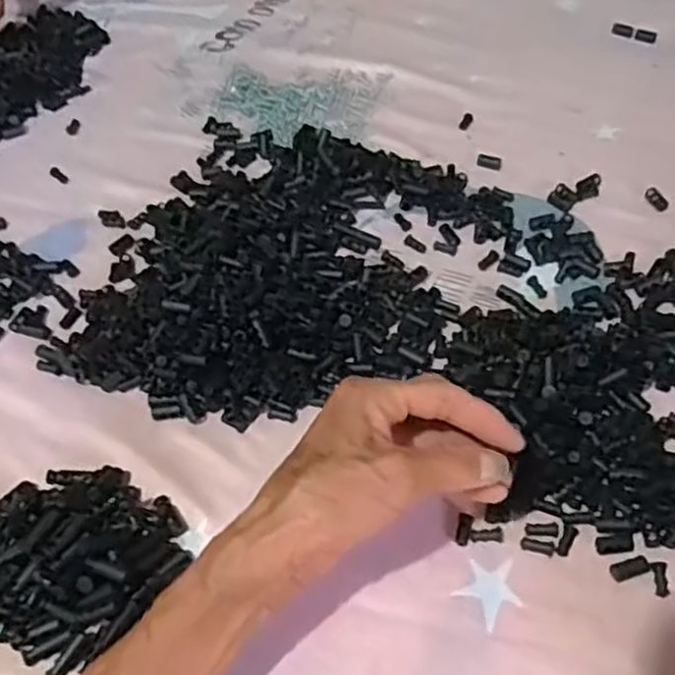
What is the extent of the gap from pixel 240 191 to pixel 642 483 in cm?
35.3

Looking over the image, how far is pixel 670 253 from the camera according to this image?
49.1 cm

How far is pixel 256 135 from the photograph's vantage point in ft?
2.01

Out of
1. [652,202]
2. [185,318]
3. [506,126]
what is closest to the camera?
[185,318]

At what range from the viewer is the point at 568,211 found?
0.53 meters

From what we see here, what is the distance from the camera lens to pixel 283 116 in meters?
0.63

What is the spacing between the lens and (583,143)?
0.58 metres

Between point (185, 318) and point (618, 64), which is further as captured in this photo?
point (618, 64)

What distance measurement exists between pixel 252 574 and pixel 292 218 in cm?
30.3

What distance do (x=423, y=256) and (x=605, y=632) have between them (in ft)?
0.89

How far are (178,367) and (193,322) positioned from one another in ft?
0.10

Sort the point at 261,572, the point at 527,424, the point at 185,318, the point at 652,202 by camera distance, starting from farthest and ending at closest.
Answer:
the point at 652,202 > the point at 185,318 > the point at 527,424 > the point at 261,572

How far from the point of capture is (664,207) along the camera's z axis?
0.52 metres

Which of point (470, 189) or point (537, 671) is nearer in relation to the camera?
point (537, 671)

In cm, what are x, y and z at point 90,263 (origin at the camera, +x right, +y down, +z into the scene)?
(-17.9, -5.3, 53.3)

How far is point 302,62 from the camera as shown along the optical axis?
690mm

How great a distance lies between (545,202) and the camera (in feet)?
1.76

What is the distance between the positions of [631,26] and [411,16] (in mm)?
210

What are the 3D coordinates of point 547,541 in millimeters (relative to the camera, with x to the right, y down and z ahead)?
(111, 108, 372)

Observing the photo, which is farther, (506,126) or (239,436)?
(506,126)

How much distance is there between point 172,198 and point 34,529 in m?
0.28

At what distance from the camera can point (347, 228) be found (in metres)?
0.53

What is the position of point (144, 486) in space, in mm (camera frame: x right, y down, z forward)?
(-110, 86, 412)
